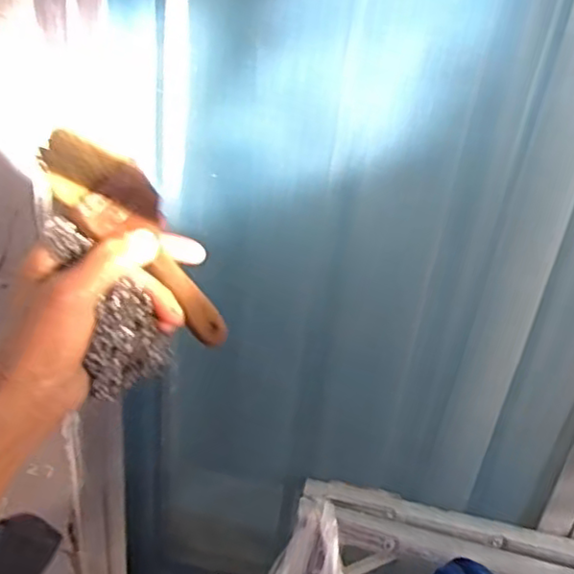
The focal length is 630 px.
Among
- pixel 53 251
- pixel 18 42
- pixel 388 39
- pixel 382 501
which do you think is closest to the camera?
pixel 53 251

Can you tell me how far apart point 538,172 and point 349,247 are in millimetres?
262

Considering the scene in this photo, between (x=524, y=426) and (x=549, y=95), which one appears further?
(x=524, y=426)

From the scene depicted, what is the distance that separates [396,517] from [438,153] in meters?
0.408

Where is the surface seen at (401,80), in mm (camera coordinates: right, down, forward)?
(131, -237, 719)

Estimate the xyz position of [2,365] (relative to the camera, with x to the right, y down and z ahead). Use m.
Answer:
(-0.148, 0.041, 0.337)

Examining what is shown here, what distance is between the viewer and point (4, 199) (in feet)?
1.617

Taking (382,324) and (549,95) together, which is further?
(382,324)

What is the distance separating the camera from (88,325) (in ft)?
1.140

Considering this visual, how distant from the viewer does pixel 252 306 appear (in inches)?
35.01

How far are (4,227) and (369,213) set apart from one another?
45.6cm

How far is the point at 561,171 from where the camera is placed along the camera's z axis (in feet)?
2.272

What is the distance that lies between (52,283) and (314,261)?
54.9 cm

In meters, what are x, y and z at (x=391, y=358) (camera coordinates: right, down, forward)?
(0.155, 0.106, 0.935)

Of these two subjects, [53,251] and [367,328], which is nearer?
[53,251]

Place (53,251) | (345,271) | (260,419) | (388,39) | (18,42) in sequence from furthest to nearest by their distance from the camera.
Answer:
1. (260,419)
2. (345,271)
3. (388,39)
4. (18,42)
5. (53,251)

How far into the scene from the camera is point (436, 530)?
566 millimetres

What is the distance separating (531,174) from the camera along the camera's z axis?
691 mm

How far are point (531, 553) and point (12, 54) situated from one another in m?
0.574

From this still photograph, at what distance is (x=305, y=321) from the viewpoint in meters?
0.914

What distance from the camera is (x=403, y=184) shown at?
78.1 cm

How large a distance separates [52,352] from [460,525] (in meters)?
0.415

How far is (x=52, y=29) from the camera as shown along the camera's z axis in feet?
1.402
